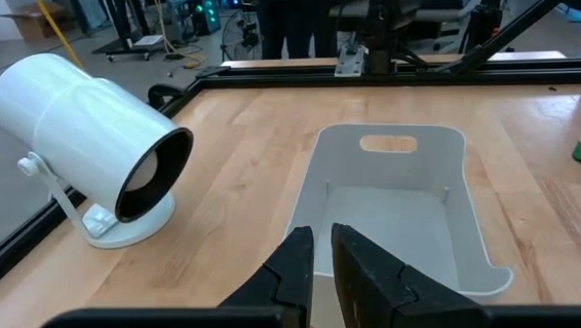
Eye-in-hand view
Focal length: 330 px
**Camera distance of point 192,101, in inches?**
27

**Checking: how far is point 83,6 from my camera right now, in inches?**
182

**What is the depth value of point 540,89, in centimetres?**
56

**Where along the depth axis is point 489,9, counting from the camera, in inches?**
26

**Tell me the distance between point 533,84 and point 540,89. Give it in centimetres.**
2

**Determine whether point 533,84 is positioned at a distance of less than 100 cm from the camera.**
Yes

